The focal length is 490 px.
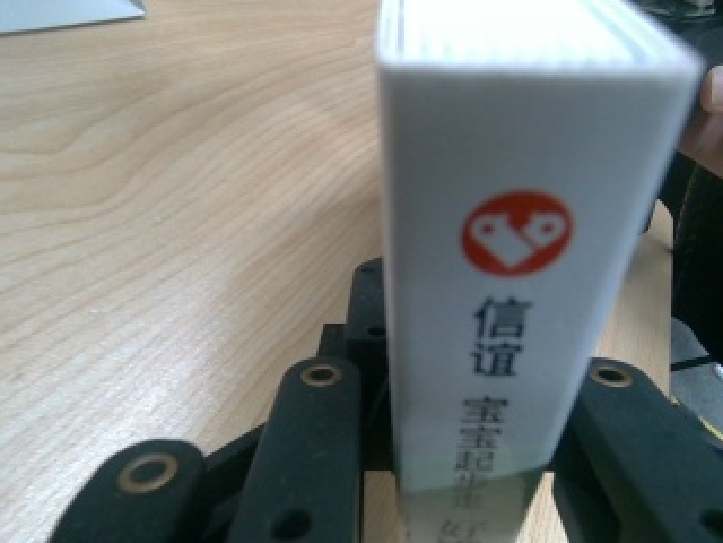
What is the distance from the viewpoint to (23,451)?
11.1 centimetres

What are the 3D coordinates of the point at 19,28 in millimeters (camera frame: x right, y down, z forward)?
(-132, -94, 193)

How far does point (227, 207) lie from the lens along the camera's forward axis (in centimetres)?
18.4

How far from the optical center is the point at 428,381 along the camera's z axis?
0.057 metres

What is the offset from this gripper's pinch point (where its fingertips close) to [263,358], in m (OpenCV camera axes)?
(-0.046, 0.020, 0.040)

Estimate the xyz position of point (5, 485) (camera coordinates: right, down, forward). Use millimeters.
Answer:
(-75, 45, 106)

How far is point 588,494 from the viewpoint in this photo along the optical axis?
2.61 inches

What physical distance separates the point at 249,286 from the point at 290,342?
24 mm

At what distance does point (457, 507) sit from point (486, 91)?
2.48 inches

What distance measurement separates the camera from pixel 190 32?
0.813 feet

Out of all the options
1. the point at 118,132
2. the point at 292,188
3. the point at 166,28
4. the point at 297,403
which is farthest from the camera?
the point at 166,28

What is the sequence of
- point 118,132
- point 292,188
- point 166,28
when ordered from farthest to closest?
point 166,28 → point 292,188 → point 118,132

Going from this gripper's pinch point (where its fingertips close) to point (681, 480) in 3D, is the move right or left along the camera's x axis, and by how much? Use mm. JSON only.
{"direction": "right", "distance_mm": 19}

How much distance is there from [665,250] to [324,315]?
296mm

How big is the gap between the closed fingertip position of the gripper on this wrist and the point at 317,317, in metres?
0.067

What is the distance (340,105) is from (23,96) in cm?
14.5

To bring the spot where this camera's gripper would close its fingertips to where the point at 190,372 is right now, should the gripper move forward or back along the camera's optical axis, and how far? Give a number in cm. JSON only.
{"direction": "forward", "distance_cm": 2.7}

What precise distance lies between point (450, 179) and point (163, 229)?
0.146 metres

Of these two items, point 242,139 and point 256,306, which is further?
point 242,139

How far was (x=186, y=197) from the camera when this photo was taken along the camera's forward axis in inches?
7.02

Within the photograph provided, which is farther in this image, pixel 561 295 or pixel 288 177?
pixel 288 177

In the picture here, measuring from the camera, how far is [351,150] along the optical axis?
0.805 feet

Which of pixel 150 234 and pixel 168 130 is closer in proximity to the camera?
pixel 150 234

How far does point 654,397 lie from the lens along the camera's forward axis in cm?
6.7

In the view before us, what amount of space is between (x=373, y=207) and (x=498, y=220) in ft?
0.606

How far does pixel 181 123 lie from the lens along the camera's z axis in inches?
7.96

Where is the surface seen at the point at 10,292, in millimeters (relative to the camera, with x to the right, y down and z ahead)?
(-92, 6, 131)
